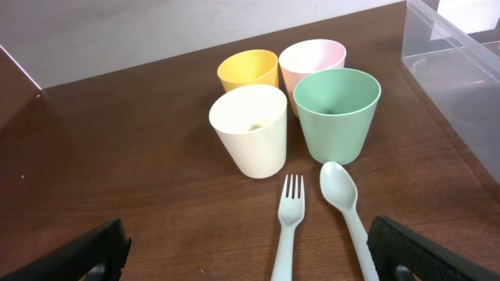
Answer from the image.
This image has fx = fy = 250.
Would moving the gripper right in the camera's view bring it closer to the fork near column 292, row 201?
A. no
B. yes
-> B.
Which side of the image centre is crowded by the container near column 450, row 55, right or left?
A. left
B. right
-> B.
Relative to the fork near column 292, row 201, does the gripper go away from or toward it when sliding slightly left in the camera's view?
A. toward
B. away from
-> B.
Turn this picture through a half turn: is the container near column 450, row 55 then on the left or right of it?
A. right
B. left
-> B.
